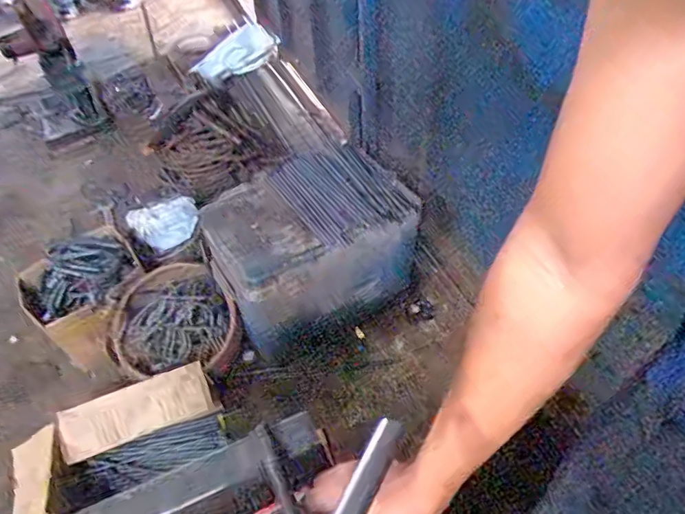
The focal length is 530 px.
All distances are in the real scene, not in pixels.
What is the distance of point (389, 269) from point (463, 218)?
9.89 inches

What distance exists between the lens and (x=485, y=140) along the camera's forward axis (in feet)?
4.180

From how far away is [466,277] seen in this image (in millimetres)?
1516

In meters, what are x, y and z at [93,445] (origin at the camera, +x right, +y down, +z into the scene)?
(-0.536, 0.407, 1.136)

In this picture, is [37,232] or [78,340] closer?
[78,340]

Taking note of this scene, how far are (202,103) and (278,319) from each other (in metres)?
0.954

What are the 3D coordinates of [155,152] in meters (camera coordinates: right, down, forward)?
(-0.693, -0.388, 1.948)

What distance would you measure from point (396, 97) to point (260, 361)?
0.750 metres

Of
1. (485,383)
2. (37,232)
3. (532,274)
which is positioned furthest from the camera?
(37,232)

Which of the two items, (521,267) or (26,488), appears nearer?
(521,267)

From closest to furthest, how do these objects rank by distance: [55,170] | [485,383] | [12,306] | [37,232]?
[485,383] → [12,306] → [37,232] → [55,170]

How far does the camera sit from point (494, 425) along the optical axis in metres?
0.393

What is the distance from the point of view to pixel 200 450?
128.3 cm

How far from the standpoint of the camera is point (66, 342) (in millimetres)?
1364

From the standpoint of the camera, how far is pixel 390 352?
1461 millimetres

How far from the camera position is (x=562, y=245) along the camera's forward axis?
13.34 inches

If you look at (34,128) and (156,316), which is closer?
(156,316)

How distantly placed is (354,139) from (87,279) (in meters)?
0.806

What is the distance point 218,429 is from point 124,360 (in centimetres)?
28.0

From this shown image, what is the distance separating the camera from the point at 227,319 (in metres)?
1.335

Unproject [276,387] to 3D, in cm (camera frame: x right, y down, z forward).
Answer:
(-16.8, 33.6, 135.0)

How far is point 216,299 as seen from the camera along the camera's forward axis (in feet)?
4.375

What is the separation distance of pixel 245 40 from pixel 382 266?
1.881 m
